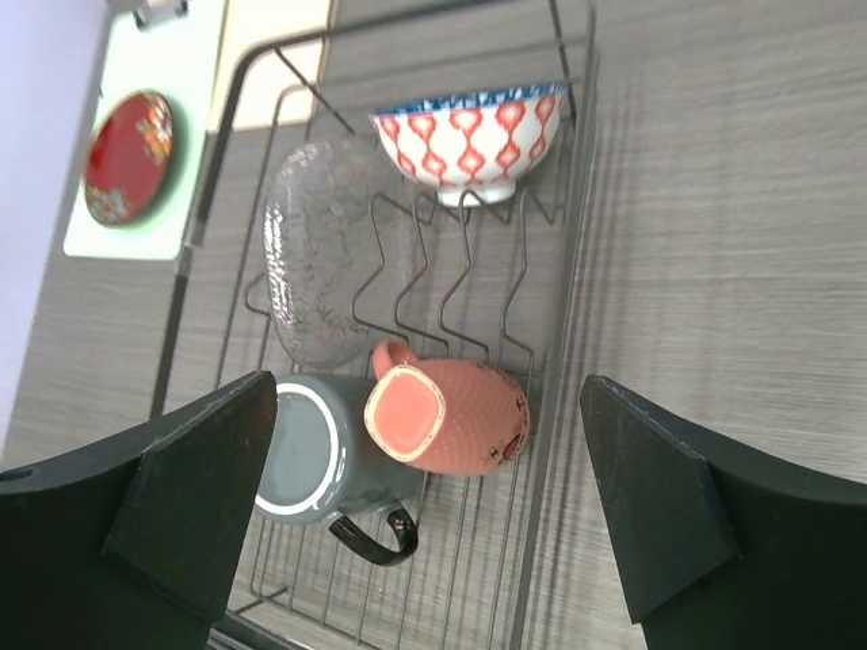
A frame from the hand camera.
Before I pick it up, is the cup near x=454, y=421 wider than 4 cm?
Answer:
Yep
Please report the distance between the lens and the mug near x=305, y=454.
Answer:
28.4 cm
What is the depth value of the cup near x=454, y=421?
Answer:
25.3 cm
